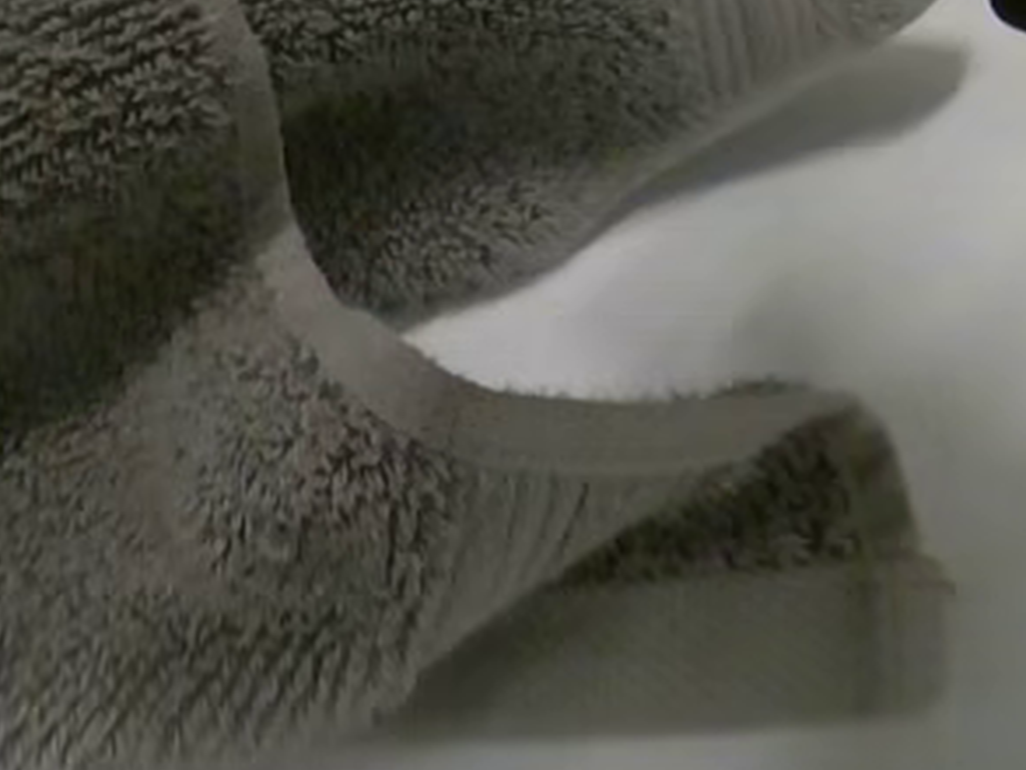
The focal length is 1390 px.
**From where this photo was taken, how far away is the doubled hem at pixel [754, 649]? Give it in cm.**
Estimated at 19 centimetres.

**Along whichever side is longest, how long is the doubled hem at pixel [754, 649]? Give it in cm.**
It's 7 centimetres long.

